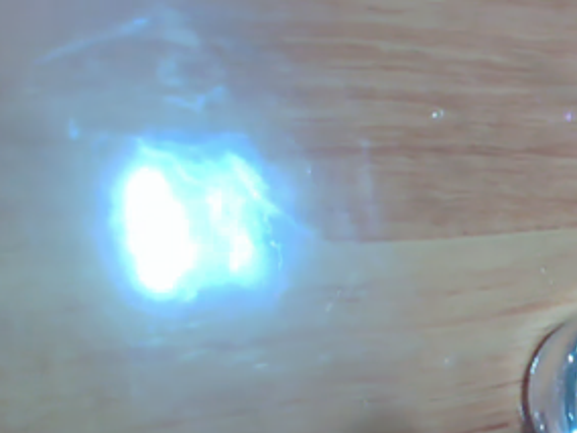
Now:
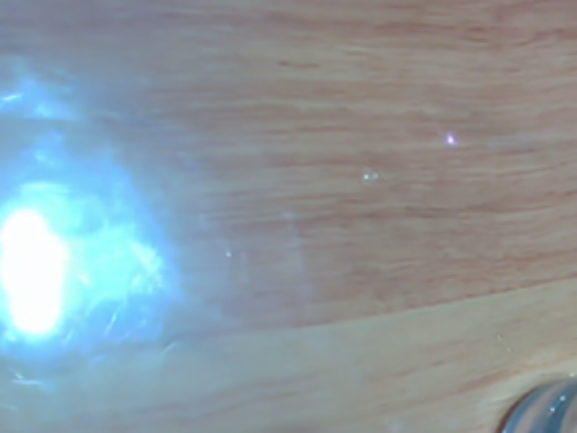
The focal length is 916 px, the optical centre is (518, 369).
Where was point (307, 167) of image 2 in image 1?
[383, 102]
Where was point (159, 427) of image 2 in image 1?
[239, 315]
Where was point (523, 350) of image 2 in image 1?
[564, 283]
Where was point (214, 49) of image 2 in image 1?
out of view
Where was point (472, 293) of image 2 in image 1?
[521, 227]
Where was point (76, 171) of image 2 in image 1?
[187, 90]
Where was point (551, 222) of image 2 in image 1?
out of view
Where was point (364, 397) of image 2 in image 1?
[416, 309]
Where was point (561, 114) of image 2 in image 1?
out of view
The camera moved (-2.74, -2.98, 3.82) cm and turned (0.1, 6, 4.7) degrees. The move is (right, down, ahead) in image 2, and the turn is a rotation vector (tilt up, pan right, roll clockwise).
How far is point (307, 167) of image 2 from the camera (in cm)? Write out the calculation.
In image 1: (383, 102)
Lens distortion: small
With the camera's turn undone = (383, 102) rotated by (-0.1, -6, -4.7) degrees = (261, 114)
Parallax in y = 114 - 167 = -53 px
Pixels from centre = 114 - 369 = -255 px
Depth = (focal length × move down - pixels from centre × move ahead) / parallax = (916 × (-2.98) - (-255) × 3.82) / (-53) = (-2729.68 - (-974.1)) / (-53) = -1755.58 / (-53) = 33.1 cm
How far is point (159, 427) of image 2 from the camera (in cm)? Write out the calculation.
In image 1: (239, 315)
Lens distortion: small
With the camera's turn undone = (239, 315) rotated by (-0.1, -6, -4.7) degrees = (127, 343)
Parallax in y = 343 - 427 = -84 px
Pixels from centre = 343 - 369 = -26 px
Depth = (focal length × move down - pixels from centre × move ahead) / parallax = (916 × (-2.98) - (-26) × 3.82) / (-84) = (-2729.68 - (-99.32)) / (-84) = -2630.36 / (-84) = 31.3 cm
